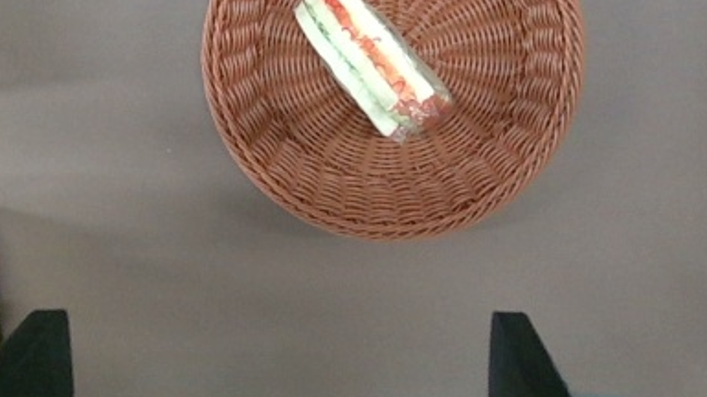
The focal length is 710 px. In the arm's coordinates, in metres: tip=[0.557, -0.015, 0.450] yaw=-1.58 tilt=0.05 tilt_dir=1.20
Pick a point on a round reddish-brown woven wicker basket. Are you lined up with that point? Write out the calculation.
Round reddish-brown woven wicker basket: pixel (296, 138)
Spot straight below the gripper: (344, 76)
Gap right in the picture ≈ -0.041 m
Gap up in the picture ≈ -0.050 m
Picture right, in the arm's axes = (cos(yaw), sin(yaw)) = (cos(-1.58), sin(-1.58)) = (-0.009, -1.000)
Picture up, in the arm's axes = (-sin(yaw), cos(yaw)) = (1.000, -0.009)
Move = gap right × picture right + gap up × picture up = -0.041 × (-0.009, -1.000) + (-0.050) × (1.000, -0.009) = (-0.050, 0.041) m
Goal = tip + move = (0.557, -0.015) + (-0.050, 0.041) = (0.507, 0.026) m
Length of the move = √((-0.050)² + 0.041²) = 0.065 m
Lined up (within 0.02 m)? 0.065 ≥ 0.02, so no
